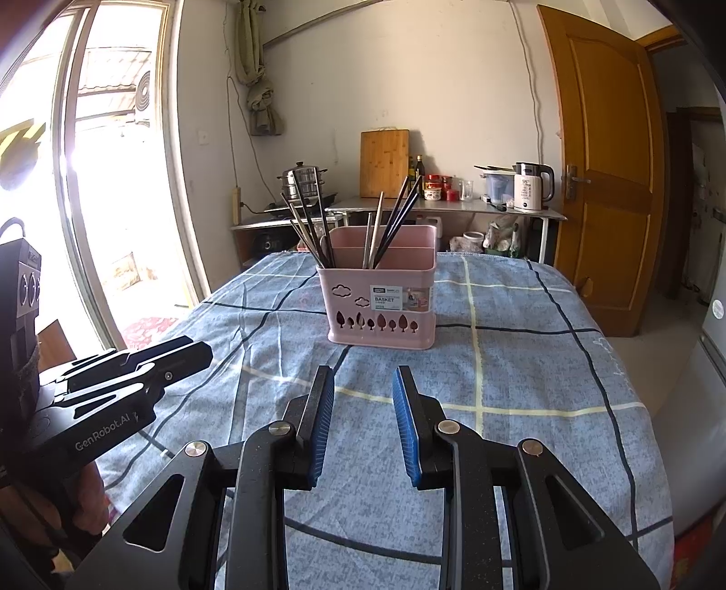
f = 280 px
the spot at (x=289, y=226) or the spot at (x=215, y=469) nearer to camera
The spot at (x=215, y=469).

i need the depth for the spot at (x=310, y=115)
1.57 meters.

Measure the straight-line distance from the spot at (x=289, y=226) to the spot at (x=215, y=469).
1.67 meters.

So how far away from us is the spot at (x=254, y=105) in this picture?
1.44 meters.

